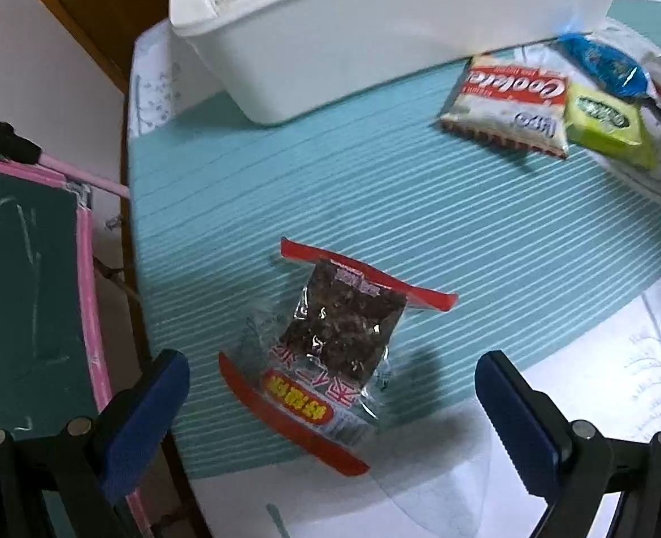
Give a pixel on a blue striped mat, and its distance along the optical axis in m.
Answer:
[331,189], 0.167 m

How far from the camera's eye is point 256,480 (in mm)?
134

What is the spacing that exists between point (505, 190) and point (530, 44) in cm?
12.7

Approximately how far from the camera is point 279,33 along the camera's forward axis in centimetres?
12.2

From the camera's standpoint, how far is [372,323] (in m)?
0.125

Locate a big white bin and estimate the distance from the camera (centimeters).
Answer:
(387, 14), 12.8 centimeters

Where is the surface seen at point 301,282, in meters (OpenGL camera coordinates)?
(-0.013, -0.006, -0.157)

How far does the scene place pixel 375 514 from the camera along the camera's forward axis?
120 millimetres

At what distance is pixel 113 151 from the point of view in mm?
1013

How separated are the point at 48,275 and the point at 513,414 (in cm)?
45.0

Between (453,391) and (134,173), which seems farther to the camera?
(134,173)

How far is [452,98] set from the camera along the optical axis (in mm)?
170

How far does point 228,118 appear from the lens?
0.649 ft

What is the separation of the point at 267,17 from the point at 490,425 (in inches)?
7.46

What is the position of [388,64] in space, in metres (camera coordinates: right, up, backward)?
(0.032, 0.109, -0.162)

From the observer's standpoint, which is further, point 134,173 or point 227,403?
point 134,173

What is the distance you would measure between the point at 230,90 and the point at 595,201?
0.195m

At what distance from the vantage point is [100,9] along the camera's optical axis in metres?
0.801
